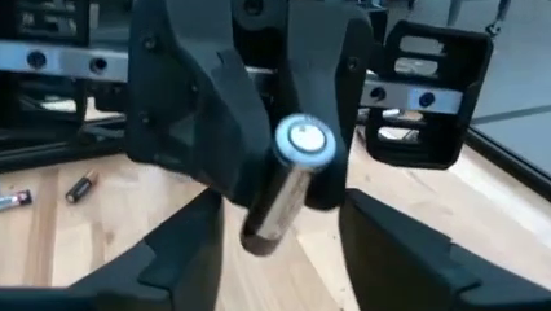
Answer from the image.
**Question:** Depth reading at the point at (502,86), in mm?
**Answer:** 2873 mm

**Question:** Is the point at (53,237) at less than 1000 mm from the camera? (Y/N)
**Answer:** Y

**Question:** What's nearer the camera in this picture, the point at (248,198) or the point at (496,79)?
**Answer:** the point at (248,198)

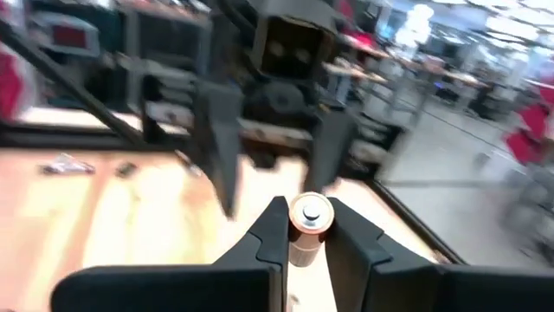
**Question:** Depth reading at the point at (93,80), in mm?
**Answer:** 2290 mm

**Question:** Is the point at (104,77) at less than 5000 mm from the camera? (Y/N)
**Answer:** Y

**Question:** What's nearer the camera in this picture, the point at (120,44) or the point at (201,234)?
**Answer:** the point at (201,234)

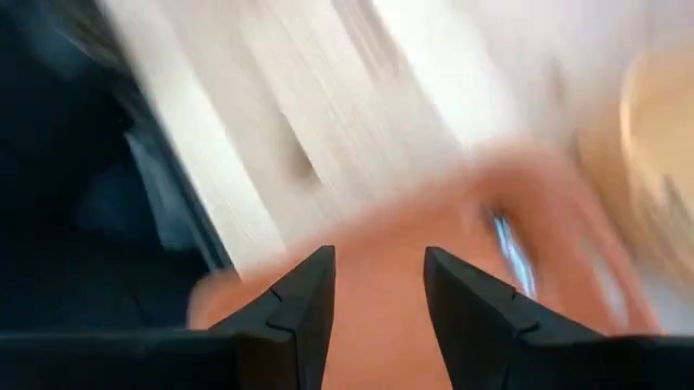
**Question:** Depth reading at the point at (347,263), in mm?
**Answer:** 246 mm

**Question:** Is the point at (418,35) at less than 100 mm from the camera? (Y/N)
**Answer:** N

**Question:** What's nearer the camera in this picture, the point at (612,30) or the point at (492,294)?
**Answer:** the point at (492,294)

